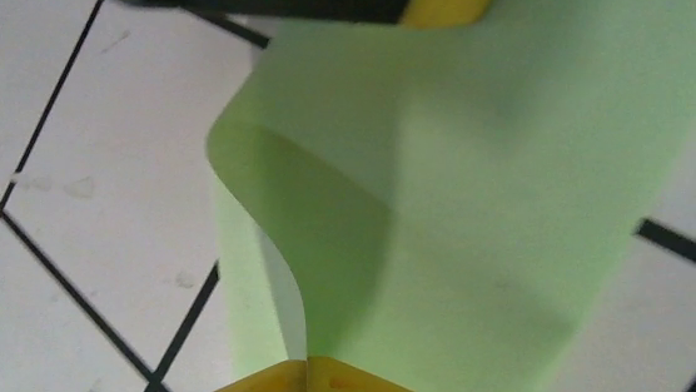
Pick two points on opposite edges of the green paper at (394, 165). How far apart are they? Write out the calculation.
Real size ≈ 10.7 cm
Opposite edges: (213, 165), (667, 165)
Size in pixels = 667 − 213 = 454 px
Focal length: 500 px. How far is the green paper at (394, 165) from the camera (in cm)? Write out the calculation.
Depth = focal length × real size ÷ size in pixels = 500 × 10.7 ÷ 454 = 11.8 cm
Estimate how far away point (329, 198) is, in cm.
12.5
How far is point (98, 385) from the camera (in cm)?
15.4
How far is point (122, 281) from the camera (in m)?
0.155
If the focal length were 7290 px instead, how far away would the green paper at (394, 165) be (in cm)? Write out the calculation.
Depth = focal length × real size ÷ size in pixels = 7290 × 10.7 ÷ 454 = 171.8 cm
